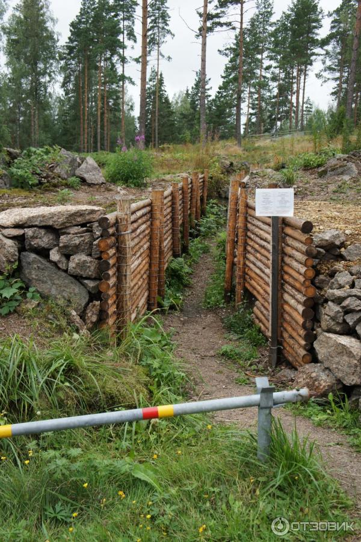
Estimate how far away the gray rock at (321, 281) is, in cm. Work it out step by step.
Edge pixels: (314, 280), (330, 280)
Physical size ≈ 16.7 cm
Size in the image = 330 - 314 = 16 px
Focal length ≈ 480 px
Depth = focal length * physical size / size in the image = 480 * 16.7 / 16 = 501.0 cm
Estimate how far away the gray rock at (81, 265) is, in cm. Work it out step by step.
Edge pixels: (67, 266), (99, 266)
Physical size ≈ 30.6 cm
Size in the image = 99 - 67 = 32 px
Depth = focal length * physical size / size in the image = 480 * 30.6 / 32 = 459.0 cm
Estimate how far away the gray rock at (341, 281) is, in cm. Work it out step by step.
Edge pixels: (328, 284), (354, 281)
Physical size ≈ 24.7 cm
Size in the image = sqrt((354 - 328)^2 + (284 - 281)^2) = 26 px
Depth = focal length * physical size / size in the image = 480 * 24.7 / 26 = 456.0 cm
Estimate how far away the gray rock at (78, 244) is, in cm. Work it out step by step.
Edge pixels: (59, 244), (93, 243)
Physical size ≈ 34.1 cm
Size in the image = sqrt((93 - 59)^2 + (244 - 243)^2) = 34 px
Depth = focal length * physical size / size in the image = 480 * 34.1 / 34 = 481.4 cm
